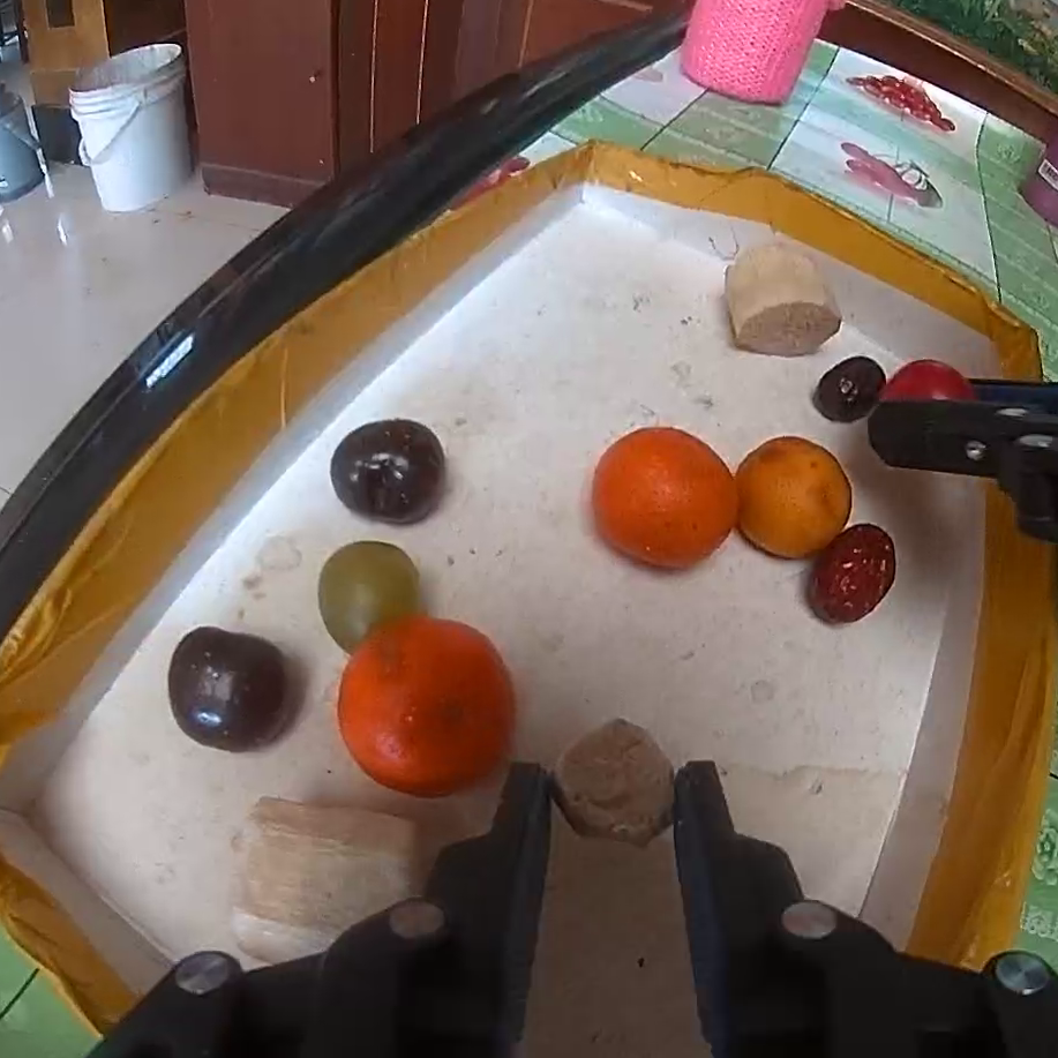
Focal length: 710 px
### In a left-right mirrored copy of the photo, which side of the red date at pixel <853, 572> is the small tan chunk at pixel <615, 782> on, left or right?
right

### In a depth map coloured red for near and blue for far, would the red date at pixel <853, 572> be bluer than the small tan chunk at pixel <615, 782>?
yes

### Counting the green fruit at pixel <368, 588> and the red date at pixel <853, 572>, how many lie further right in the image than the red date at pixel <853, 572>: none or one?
none

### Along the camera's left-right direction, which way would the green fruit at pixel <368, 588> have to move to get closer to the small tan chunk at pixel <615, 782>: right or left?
right

